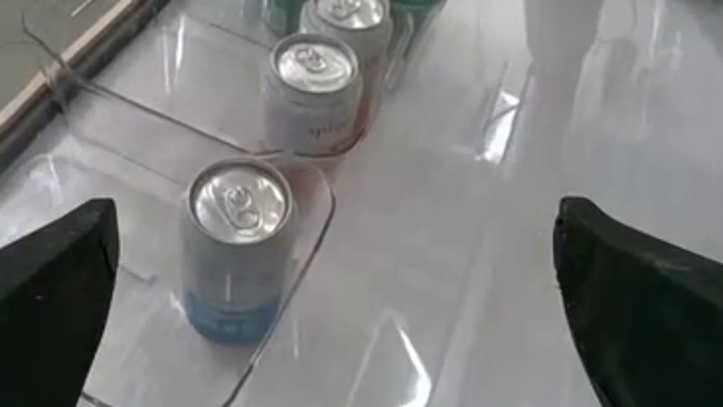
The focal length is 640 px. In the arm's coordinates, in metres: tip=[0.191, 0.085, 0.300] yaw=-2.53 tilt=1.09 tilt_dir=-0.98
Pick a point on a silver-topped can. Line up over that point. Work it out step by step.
Silver-topped can: at (241, 206)
Spot straight below the gripper: below the image
Error right in the image ≈ -0.024 m
Error up in the image ≈ 0.137 m
Image right, in the arm's axes = (cos(yaw), sin(yaw)) = (cos(-2.53), sin(-2.53)) = (-0.819, -0.574)
Image up, in the arm's axes = (-sin(yaw), cos(yaw)) = (0.574, -0.819)
Move = error right * image right + error up * image up = -0.024 * (-0.819, -0.574) + 0.137 * (0.574, -0.819) = (0.098, -0.098) m
Target = tip + move = (0.191, 0.085) + (0.098, -0.098) = (0.289, -0.013) m
Distance to move = sqrt(0.098^2 + (-0.098)^2) = 0.139 m
Lined up already (within 0.02 m)? 0.139 >= 0.02, so no
